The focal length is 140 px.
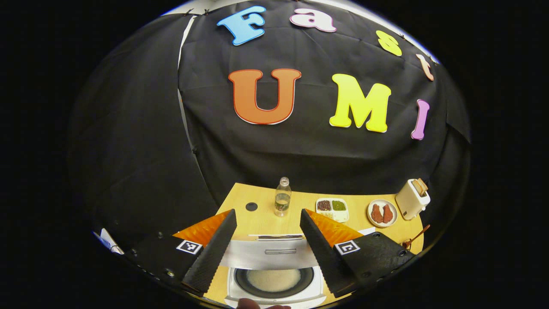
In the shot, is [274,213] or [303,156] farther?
[303,156]

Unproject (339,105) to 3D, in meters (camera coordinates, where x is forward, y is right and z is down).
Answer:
(0.506, 0.284, -0.249)

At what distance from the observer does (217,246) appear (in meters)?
0.079

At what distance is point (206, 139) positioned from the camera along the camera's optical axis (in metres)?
0.655

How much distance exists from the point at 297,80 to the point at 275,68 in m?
0.109

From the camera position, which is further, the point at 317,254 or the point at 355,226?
the point at 355,226

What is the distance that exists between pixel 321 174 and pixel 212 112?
65.1cm

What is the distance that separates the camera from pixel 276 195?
18.16 inches

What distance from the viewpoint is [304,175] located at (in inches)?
27.59

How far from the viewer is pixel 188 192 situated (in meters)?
0.664

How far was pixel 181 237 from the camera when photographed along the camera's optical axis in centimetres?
7.2

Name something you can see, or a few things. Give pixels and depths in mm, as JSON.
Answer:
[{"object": "bench", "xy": [261, 220], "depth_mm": 485}]

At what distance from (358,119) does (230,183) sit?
804mm

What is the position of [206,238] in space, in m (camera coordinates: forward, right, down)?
(0.082, -0.055, 0.075)

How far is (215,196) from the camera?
2.884ft

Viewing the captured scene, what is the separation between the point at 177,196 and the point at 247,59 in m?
0.854

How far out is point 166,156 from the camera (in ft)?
1.696

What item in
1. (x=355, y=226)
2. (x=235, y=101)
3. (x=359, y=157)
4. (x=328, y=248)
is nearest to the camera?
(x=328, y=248)
